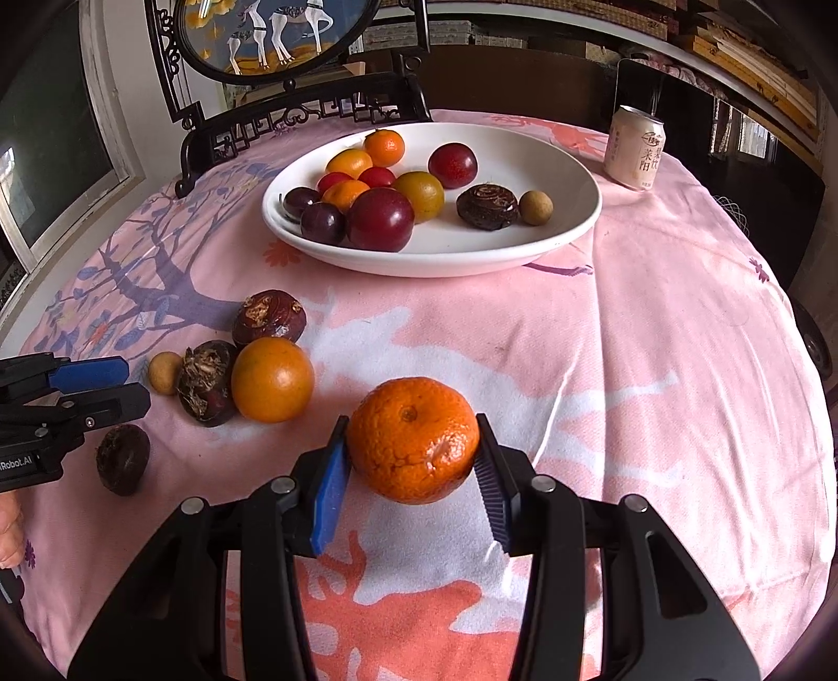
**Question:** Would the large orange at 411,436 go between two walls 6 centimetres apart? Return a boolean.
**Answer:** True

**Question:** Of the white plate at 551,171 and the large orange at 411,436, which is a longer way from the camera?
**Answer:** The white plate

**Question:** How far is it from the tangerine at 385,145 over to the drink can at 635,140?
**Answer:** Approx. 25.5 centimetres

